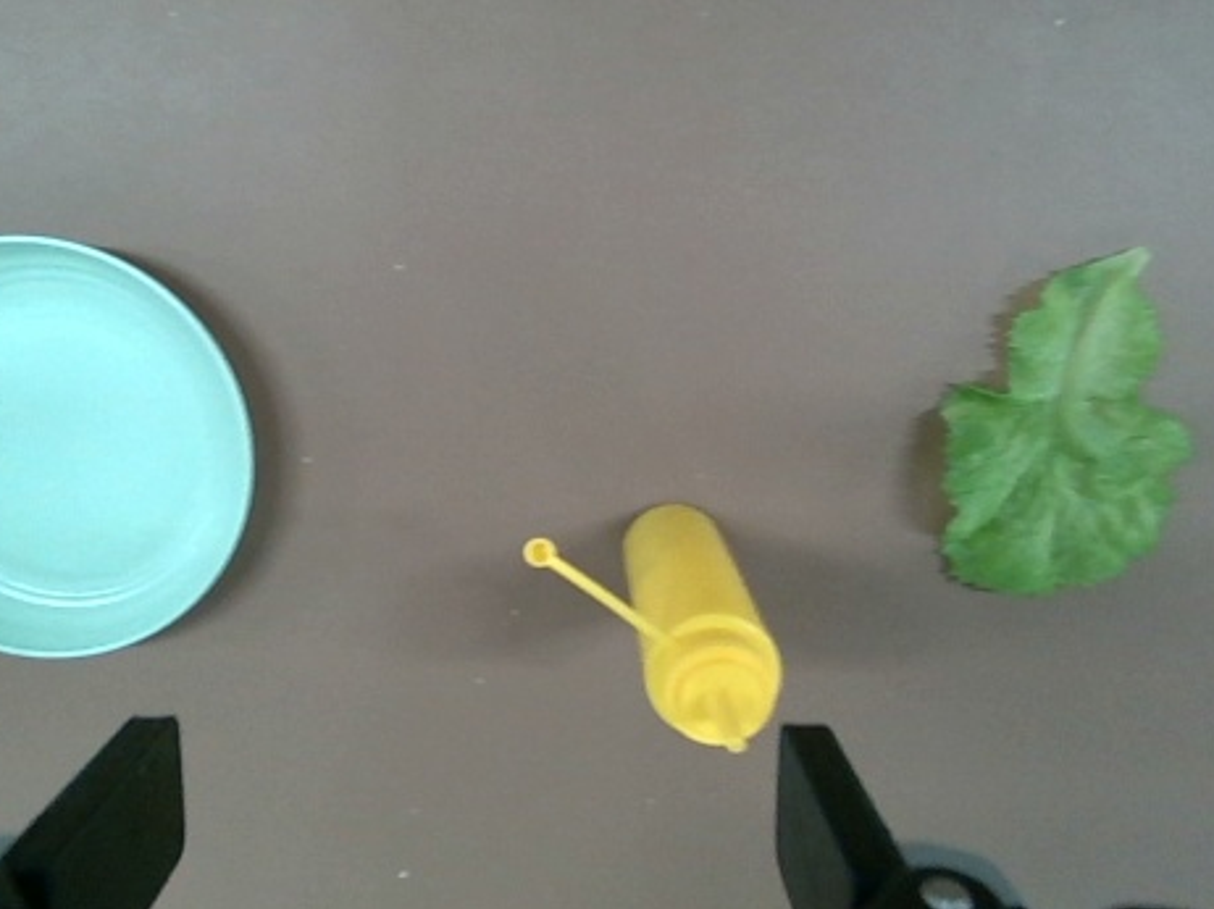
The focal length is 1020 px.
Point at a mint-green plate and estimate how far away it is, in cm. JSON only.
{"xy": [32, 424], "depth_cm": 48.0}
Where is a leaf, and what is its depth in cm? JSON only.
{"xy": [1060, 458], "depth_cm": 47.4}
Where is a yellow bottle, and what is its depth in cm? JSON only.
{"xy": [710, 650], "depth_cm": 34.9}
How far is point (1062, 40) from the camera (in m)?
0.451
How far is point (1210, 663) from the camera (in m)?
0.502
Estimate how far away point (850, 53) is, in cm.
45.2
